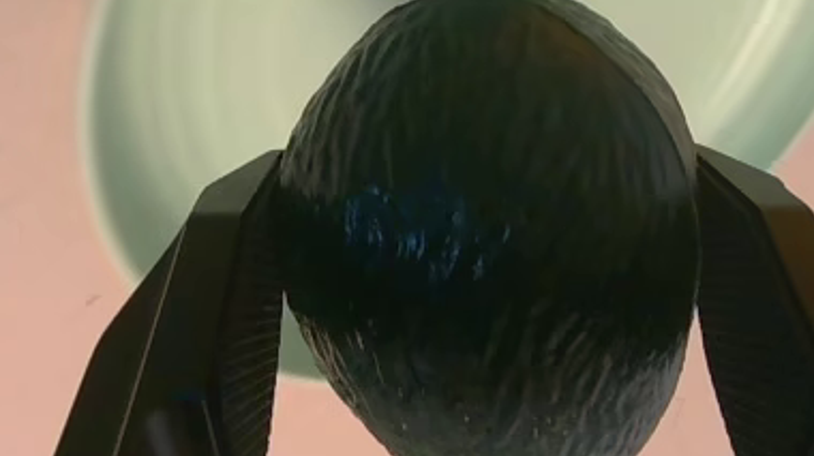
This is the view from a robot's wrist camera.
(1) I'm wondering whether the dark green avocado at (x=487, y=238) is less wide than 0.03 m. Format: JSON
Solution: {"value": false}
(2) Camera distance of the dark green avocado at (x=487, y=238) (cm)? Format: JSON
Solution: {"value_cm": 9.0}
